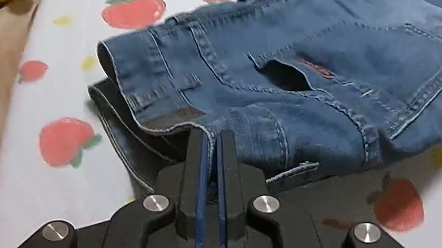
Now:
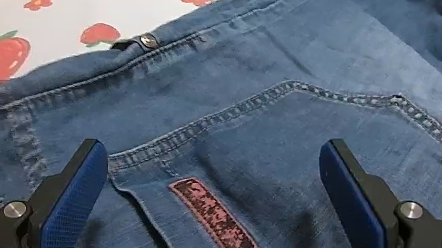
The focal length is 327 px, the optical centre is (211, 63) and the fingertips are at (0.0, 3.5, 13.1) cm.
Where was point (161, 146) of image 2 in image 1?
[278, 53]
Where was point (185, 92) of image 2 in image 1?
[285, 24]
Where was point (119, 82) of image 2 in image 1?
[247, 17]
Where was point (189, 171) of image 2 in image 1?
[296, 60]
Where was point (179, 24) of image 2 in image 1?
out of view
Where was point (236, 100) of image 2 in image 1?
[315, 30]
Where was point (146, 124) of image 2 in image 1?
[267, 41]
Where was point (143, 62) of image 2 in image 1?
[260, 6]
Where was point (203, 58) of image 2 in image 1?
[292, 6]
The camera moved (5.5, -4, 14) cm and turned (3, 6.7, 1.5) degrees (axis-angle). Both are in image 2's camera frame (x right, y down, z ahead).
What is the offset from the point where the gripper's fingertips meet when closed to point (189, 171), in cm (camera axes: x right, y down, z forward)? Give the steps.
Same point in image 1: (296, 60)
Lens distortion: small
With the camera's turn undone = (296, 60) rotated by (-3, -6.7, -1.5) degrees = (256, 75)
Shift in y = 75 - 171 = -96 px
Pixels from centre = 75 - 63 = 12 px
Depth = (focal length · move down - pixels from centre · move ahead) / shift = (327 · (-4) - 12 · 14) / (-96) = (-1308 - 168) / (-96) = -1476 / (-96) = 15.4 cm
Right of the camera ≈ -1.1 cm
Down from the camera ≈ 5.3 cm
From the fingertips = (right, down, depth) - fingertips = (-1.1, 5.3, 15.4) - (0.0, 3.5, 13.1) = (-1.1, 1.8, 2.3) cm
Is that point where the fingertips would close? no
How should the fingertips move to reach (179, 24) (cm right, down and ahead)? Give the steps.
Same point in image 1: out of view, so can't triangulate
Depth by eye ≈ 23.4 cm
Right of the camera = (x - centre x) · depth / focal length = (179 - 211) · 23.4 / 327 = -2.3 cm
Down from the camera = (y - centre y) · depth / focal length = (24 - 63) · 23.4 / 327 = -2.8 cm
From the fingertips = (right, down, depth) - fingertips = (-2.3, -2.8, 23.4) - (0.0, 3.5, 13.1) = (-2.3, -6.3, 10.3) cm
Is that point where the fingertips would close? no
